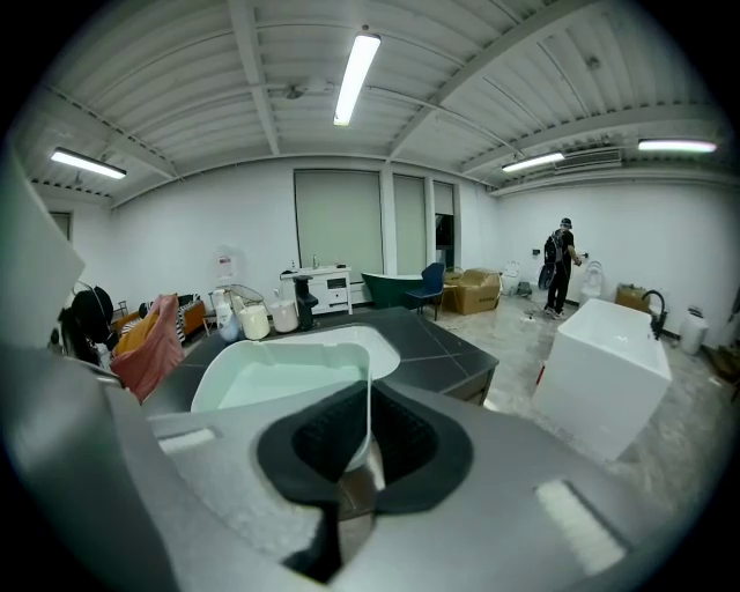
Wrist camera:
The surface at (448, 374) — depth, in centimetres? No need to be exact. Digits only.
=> 32
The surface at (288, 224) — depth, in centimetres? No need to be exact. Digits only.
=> 257
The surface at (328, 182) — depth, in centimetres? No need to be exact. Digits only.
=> 275
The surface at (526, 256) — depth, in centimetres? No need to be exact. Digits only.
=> 330
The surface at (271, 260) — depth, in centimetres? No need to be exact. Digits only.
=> 258
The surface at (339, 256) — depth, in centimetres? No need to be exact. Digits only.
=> 306
